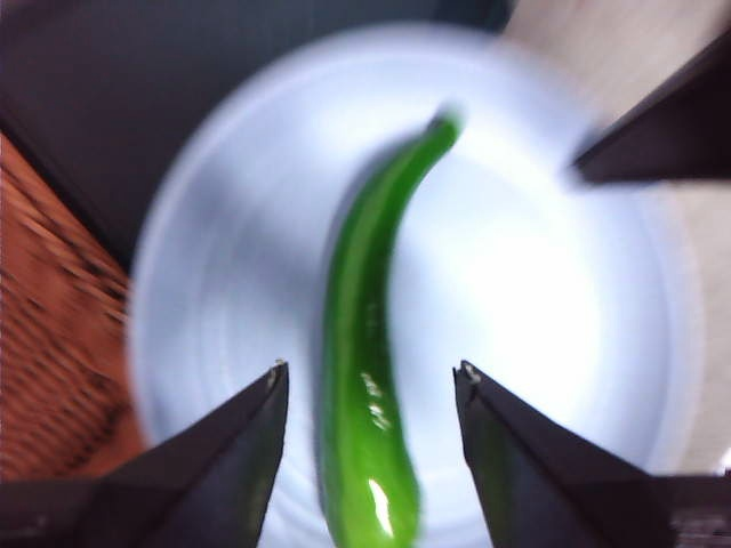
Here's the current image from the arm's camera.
The depth offset of the plate located at x=525, y=287 relative to point x=8, y=236 is 5cm.
Between point x=298, y=30 and the plate located at x=525, y=287, the distance is 18cm.
Along the camera's viewing axis, point x=281, y=500 is 23cm out.
The nearer to the camera, of point x=281, y=486 and point x=298, y=30, is point x=281, y=486.
Point x=99, y=63 lies at a distance from point x=281, y=486 of about 22cm.
By my estimate, point x=99, y=63 is 25cm from the camera.
